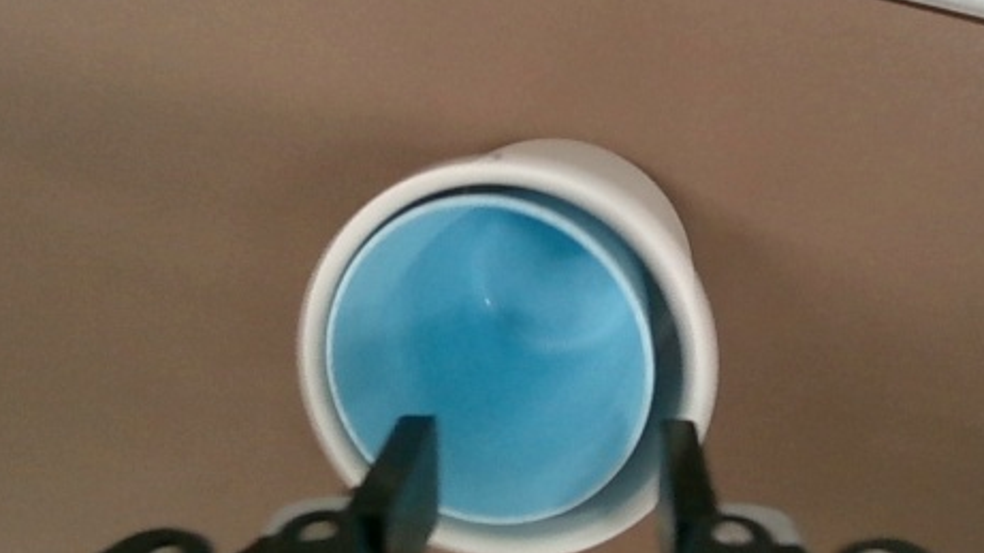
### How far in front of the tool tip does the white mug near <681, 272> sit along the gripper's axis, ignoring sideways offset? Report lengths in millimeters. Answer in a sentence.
Projected onto the approach axis, the distance from the fingertips to the white mug near <681, 272> comes to 23 mm.

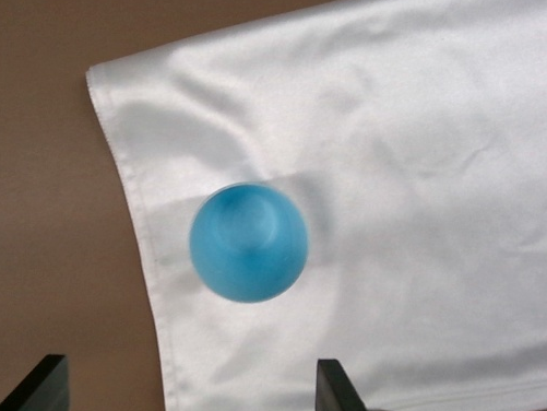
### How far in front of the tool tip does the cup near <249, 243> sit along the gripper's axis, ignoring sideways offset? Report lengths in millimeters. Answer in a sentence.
Projected onto the approach axis, the distance from the fingertips to the cup near <249, 243> comes to 97 mm.

